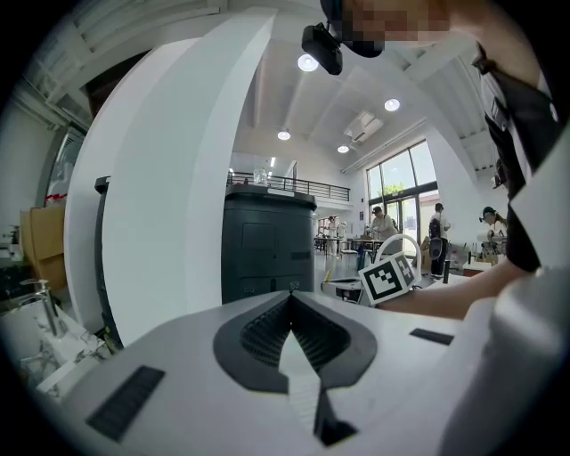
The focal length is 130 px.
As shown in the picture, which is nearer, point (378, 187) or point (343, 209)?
point (378, 187)

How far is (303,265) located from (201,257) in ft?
1.79

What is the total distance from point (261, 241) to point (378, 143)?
19.486 feet

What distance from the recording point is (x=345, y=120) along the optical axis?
13.083ft

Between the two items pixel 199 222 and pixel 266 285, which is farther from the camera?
pixel 266 285

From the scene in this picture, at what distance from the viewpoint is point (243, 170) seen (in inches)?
218.36

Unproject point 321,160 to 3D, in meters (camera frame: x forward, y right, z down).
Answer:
(5.766, 1.585, -3.020)

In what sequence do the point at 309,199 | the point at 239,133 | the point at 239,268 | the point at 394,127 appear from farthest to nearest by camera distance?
the point at 239,133
the point at 394,127
the point at 309,199
the point at 239,268

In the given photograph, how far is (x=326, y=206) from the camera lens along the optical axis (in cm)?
589.9

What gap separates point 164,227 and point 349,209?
672.3 centimetres

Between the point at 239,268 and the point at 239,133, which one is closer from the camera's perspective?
the point at 239,268

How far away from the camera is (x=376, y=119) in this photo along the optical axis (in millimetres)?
3452

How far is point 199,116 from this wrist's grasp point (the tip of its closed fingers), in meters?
0.32

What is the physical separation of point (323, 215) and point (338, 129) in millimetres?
3829

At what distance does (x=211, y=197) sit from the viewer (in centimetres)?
28.3

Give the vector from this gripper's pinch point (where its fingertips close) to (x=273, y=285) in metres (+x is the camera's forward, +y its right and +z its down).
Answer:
(0.513, -0.076, 0.241)

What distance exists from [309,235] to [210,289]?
0.55 metres

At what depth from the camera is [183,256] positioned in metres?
0.17

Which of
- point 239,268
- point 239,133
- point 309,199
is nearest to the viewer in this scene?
point 239,268

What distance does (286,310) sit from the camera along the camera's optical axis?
92mm

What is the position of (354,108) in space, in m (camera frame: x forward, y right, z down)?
(3.333, 2.242, -3.935)

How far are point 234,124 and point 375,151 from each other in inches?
237.46

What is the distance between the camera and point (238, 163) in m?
5.39

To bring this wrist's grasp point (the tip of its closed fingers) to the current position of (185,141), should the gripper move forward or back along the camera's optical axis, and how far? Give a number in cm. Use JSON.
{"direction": "forward", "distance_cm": 6.5}

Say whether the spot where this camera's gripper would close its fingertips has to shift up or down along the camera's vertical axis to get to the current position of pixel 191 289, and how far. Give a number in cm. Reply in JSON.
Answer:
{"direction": "down", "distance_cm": 5.8}

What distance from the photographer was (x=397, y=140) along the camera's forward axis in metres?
3.45

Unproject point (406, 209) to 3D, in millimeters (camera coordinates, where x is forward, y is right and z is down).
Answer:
(3891, 4290, -575)
